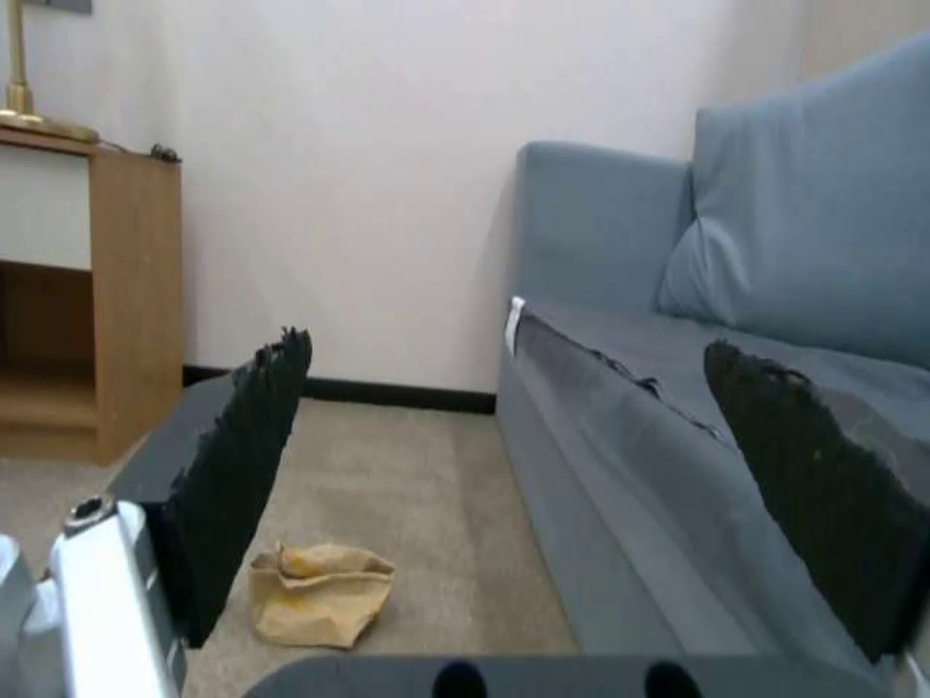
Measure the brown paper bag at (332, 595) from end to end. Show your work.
Real size ≈ 17.4 cm
Opposite edges: (250, 591), (386, 599)
Size in pixels = √((386 − 250)² + (599 − 591)²) = 136 px
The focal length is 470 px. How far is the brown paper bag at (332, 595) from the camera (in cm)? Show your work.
Depth = focal length × real size ÷ size in pixels = 470 × 17.4 ÷ 136 = 60.1 cm
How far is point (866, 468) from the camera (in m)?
0.08
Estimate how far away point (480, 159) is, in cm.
127.7
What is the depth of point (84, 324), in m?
1.11
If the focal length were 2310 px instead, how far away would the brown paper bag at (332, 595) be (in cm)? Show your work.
Depth = focal length × real size ÷ size in pixels = 2310 × 17.4 ÷ 136 = 295.5 cm
